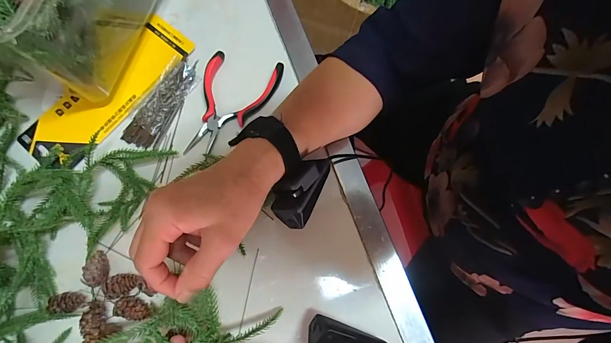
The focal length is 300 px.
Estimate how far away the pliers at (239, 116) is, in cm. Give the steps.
Edges: (216, 52), (190, 150)
Physical size across the view: about 11.5 cm
Size in pixels = sqrt((216 - 190)^2 + (150 - 52)^2) = 101 px
Depth = focal length * physical size / size in pixels = 300 * 11.5 / 101 = 34.2 cm
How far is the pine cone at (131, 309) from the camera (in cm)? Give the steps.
Edges: (112, 309), (150, 309)
Physical size across the view: about 3.7 cm
Size in pixels = 150 - 112 = 38 px
Depth = focal length * physical size / size in pixels = 300 * 3.7 / 38 = 29.2 cm
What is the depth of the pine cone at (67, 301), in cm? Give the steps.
Edges: (47, 303), (87, 303)
Physical size across the view: about 4.0 cm
Size in pixels = 87 - 47 = 40 px
Depth = focal length * physical size / size in pixels = 300 * 4.0 / 40 = 30.0 cm
